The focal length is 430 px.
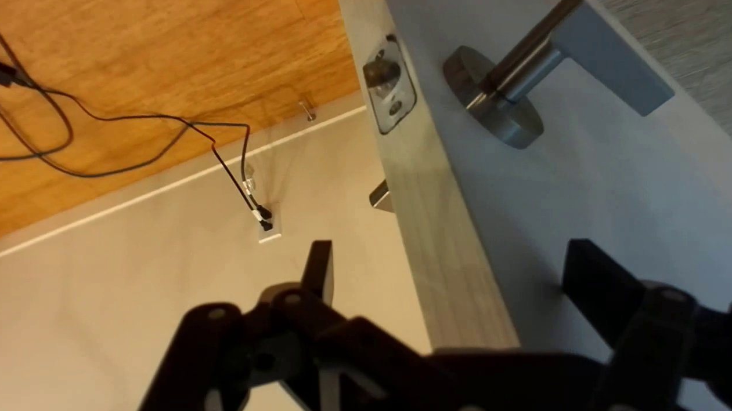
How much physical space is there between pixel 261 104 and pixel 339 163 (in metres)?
0.35

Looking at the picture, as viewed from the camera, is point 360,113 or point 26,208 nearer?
point 360,113

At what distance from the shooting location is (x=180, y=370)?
90 mm

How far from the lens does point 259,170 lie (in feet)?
4.42

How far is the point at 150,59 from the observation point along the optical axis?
46.78 inches

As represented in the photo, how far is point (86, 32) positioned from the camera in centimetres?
110.2

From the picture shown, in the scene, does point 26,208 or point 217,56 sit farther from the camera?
point 26,208

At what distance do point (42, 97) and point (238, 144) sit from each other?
0.55 meters

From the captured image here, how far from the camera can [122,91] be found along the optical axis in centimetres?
124.6

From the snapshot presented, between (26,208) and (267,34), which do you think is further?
(26,208)

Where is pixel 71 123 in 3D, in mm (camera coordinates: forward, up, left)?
(1308, 251, 903)

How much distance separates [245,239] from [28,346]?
766 millimetres

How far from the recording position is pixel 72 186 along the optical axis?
1.51 meters

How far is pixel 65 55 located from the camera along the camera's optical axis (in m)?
1.14

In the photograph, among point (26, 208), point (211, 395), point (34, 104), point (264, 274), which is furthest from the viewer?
point (26, 208)

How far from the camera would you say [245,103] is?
4.427 ft

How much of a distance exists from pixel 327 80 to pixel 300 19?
0.21m

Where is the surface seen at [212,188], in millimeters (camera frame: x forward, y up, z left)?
(1376, 54, 497)

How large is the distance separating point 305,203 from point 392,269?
34.5 centimetres

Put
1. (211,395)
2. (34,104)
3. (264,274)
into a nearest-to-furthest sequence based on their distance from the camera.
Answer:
(211,395) → (264,274) → (34,104)

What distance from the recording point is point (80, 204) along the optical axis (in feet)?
5.18

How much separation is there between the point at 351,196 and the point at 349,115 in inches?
12.46

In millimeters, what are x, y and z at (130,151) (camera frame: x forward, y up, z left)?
(1421, 180, 785)
